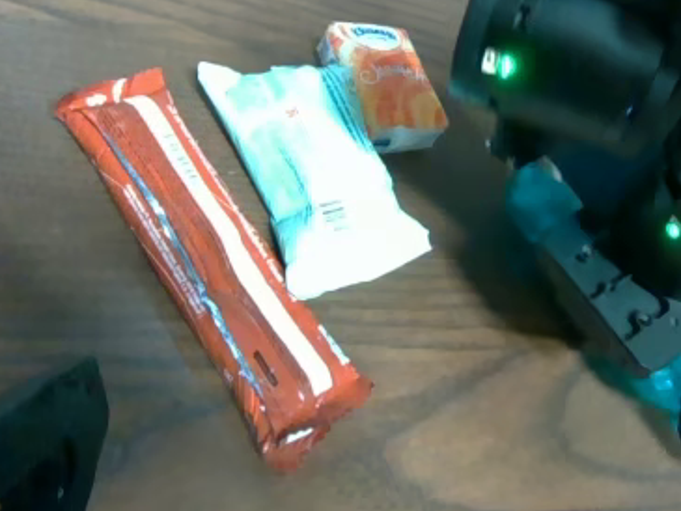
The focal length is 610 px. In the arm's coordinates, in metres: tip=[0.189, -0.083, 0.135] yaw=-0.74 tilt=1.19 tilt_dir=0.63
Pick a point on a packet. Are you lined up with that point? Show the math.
Packet: pixel (288, 112)
Where the gripper would land if it went straight down: below the picture
Offset right in the picture ≈ 0.002 m
Offset up in the picture ≈ 0.161 m
Picture right, in the arm's axes = (cos(yaw), sin(yaw)) = (cos(-0.74), sin(-0.74)) = (0.738, -0.674)
Picture up, in the arm's axes = (-sin(yaw), cos(yaw)) = (0.674, 0.738)
Move = offset right · picture right + offset up · picture up = 0.002 · (0.738, -0.674) + 0.161 · (0.674, 0.738) = (0.110, 0.117) m
Goal = tip + move = (0.189, -0.083) + (0.110, 0.117) = (0.299, 0.034) m
Length of the move = √(0.110² + 0.117²) = 0.161 m
Lined up (within 0.02 m)? 0.161 ≥ 0.02, so no
